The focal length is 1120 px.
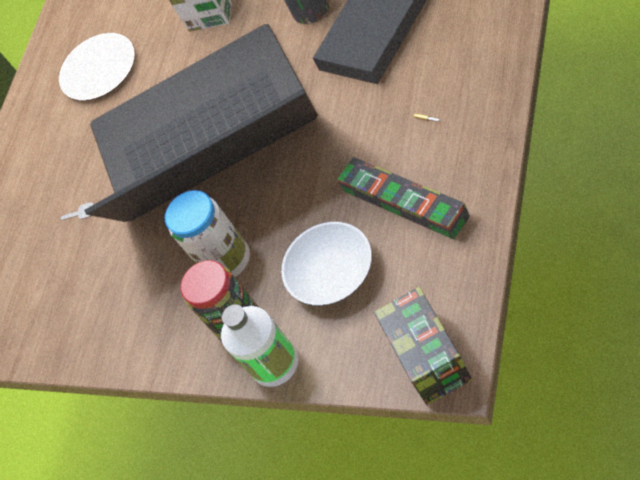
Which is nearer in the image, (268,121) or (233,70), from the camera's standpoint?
(268,121)

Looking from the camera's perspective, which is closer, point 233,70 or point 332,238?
point 332,238

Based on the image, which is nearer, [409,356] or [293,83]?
[409,356]

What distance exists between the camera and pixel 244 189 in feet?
5.620

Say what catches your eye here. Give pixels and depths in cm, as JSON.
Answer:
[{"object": "plate", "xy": [96, 66], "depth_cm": 195.9}]

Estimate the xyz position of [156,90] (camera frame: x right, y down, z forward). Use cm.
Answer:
(-27.2, -24.8, 186.8)

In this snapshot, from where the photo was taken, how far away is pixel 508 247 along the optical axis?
1510 mm

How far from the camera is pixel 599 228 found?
7.499ft

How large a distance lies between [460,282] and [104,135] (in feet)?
2.247

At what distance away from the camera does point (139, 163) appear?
1.795 m

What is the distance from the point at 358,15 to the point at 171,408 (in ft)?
3.365

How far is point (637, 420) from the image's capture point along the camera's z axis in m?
2.060

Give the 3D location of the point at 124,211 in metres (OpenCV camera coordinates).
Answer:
(-0.289, -0.042, 1.659)

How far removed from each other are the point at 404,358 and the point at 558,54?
1355mm

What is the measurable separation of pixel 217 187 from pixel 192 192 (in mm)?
177

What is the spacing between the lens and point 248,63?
1.830 meters

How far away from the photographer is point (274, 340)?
1455 millimetres

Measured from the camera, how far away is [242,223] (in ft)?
5.515
